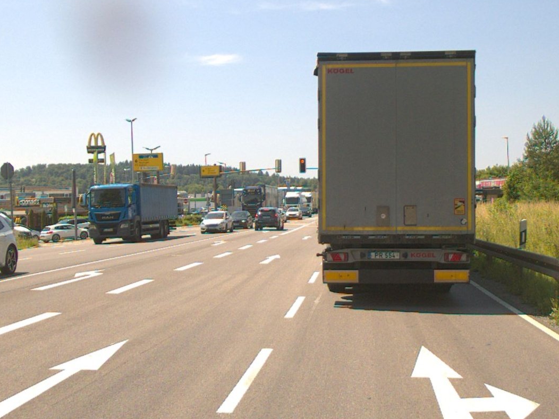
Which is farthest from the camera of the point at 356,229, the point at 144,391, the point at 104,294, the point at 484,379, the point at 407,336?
the point at 104,294

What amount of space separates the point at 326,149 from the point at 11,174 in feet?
130

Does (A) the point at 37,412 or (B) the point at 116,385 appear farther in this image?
(B) the point at 116,385

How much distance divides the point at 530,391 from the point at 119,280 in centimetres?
1289

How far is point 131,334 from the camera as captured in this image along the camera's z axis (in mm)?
10780

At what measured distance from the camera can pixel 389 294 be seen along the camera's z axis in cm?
1607

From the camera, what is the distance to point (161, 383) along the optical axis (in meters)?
7.69

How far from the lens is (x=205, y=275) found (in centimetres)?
2073

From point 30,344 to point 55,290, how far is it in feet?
22.2

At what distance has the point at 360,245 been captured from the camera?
16.2m

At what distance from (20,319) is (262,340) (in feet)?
13.2

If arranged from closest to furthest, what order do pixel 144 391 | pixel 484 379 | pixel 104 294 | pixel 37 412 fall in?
1. pixel 37 412
2. pixel 144 391
3. pixel 484 379
4. pixel 104 294

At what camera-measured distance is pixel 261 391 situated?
7.36 meters

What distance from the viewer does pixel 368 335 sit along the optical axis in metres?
10.8

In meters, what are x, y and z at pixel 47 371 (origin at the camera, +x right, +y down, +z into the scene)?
(-2.23, 1.49, 8.24)

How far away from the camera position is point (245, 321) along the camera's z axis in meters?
12.1

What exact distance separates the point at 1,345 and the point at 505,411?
6.11 meters

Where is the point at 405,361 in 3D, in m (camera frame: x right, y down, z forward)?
(1.29, 1.49, 8.83)

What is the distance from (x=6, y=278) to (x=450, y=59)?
1209 cm

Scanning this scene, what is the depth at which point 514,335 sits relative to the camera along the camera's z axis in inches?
423

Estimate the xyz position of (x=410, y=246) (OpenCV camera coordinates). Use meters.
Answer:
(2.60, 0.70, 17.08)

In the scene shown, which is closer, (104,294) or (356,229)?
(356,229)
